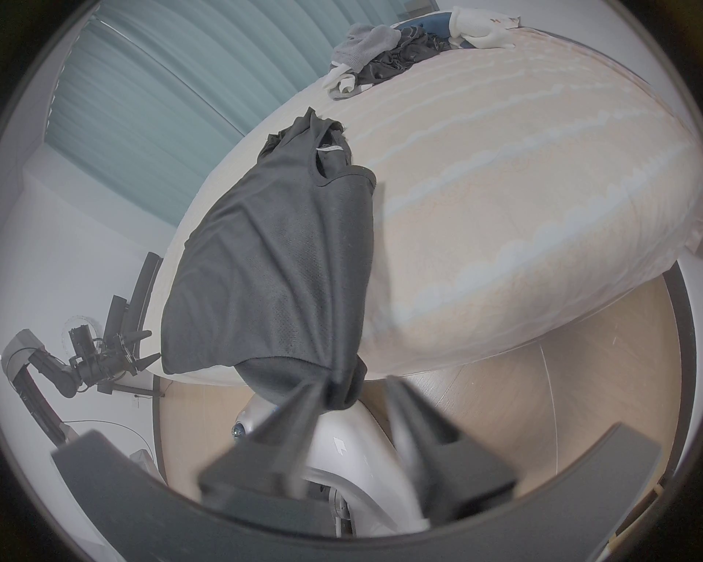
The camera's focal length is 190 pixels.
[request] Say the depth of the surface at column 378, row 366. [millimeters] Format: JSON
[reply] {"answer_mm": 166}
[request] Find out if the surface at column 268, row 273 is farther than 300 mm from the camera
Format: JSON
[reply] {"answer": false}
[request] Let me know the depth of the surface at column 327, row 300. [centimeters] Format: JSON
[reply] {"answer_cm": 15.5}
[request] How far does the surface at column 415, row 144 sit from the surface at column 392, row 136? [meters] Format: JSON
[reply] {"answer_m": 0.041}
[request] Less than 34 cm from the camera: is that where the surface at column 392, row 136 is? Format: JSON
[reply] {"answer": true}
